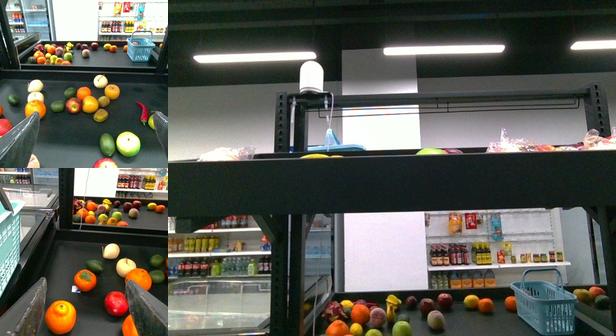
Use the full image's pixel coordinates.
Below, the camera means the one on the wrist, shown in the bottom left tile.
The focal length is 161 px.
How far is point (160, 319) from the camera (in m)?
0.066
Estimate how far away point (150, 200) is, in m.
1.574
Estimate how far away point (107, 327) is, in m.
0.497
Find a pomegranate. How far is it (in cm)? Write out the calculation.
Position in the image: (116, 303)
Opposite edges: (110, 292), (122, 315)
Span in the image = √((122 − 110)² + (315 − 292)²) = 26 px
True span ≈ 8.0 cm
Depth = focal length × true span / span in the image = 161 × 8.0 / 26 = 49.5 cm
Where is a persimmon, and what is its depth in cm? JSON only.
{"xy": [84, 280], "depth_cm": 60.4}
